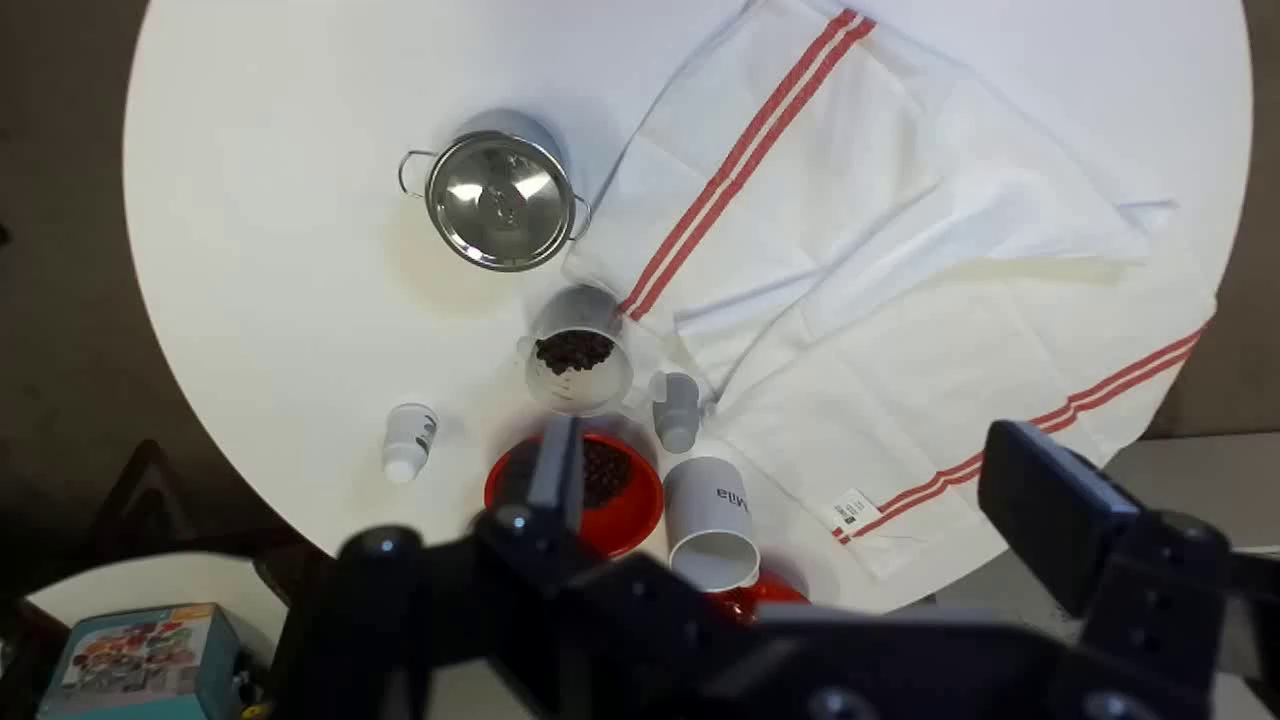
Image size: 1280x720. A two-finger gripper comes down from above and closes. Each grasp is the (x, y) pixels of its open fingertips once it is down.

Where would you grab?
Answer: [[370, 433], [444, 459]]

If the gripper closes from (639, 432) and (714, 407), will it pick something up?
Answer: Yes

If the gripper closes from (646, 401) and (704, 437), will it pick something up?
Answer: Yes

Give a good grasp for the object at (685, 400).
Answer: [[642, 420], [709, 412]]

